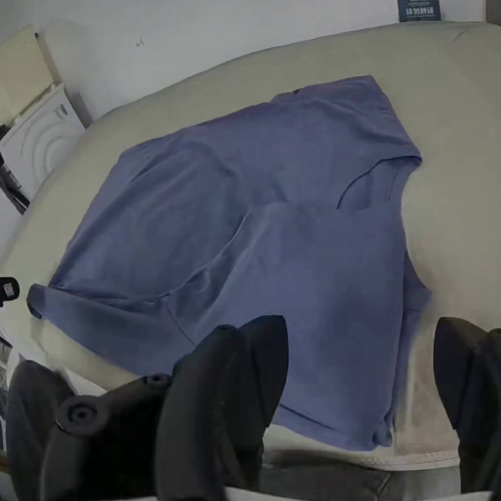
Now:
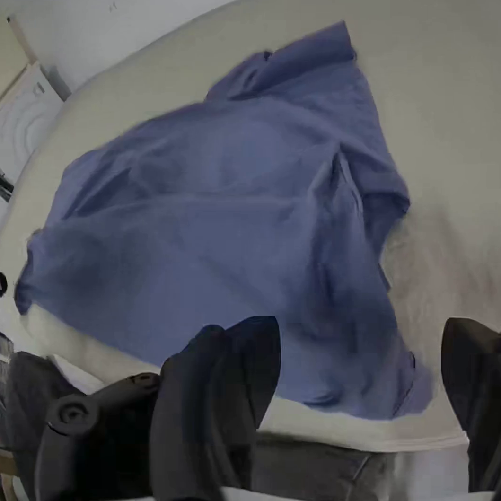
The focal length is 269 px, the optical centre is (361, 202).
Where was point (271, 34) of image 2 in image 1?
[294, 80]
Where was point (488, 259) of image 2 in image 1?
[496, 296]
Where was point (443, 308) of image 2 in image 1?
hidden
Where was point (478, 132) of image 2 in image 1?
[486, 186]
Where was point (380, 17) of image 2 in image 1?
[396, 75]
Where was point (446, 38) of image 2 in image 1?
[457, 97]
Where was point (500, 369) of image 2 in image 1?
on the gripper
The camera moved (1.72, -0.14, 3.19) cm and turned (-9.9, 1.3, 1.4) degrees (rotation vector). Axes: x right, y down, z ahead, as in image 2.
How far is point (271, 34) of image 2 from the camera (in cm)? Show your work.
In image 1: (294, 80)
Lens distortion: too large to triangulate
Depth ≈ 43.2 cm
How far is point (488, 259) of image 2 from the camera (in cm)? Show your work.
In image 1: (496, 296)
Lens distortion: too large to triangulate
Depth ≈ 17.4 cm
